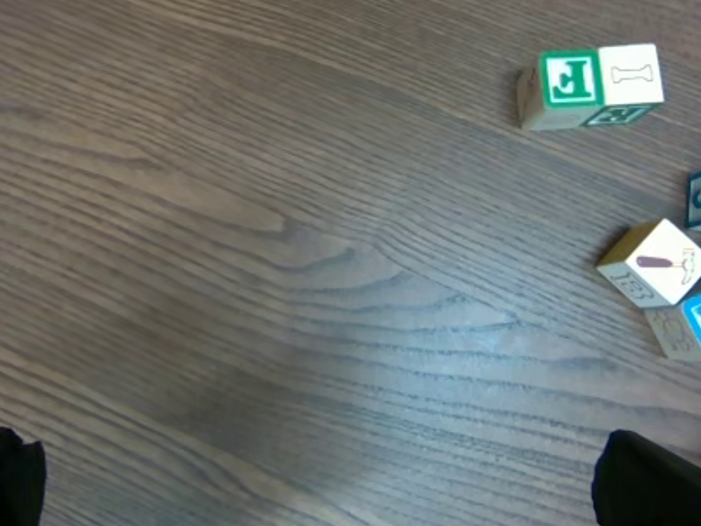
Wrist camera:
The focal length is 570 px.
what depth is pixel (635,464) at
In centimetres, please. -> 8.8 cm.
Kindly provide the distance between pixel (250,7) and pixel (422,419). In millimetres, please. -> 244 mm.
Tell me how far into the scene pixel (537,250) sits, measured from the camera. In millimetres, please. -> 308 mm.
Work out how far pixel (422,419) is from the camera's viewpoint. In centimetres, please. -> 29.1 cm.
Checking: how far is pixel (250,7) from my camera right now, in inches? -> 12.4 in.
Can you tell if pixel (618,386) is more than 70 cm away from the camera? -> Nope.
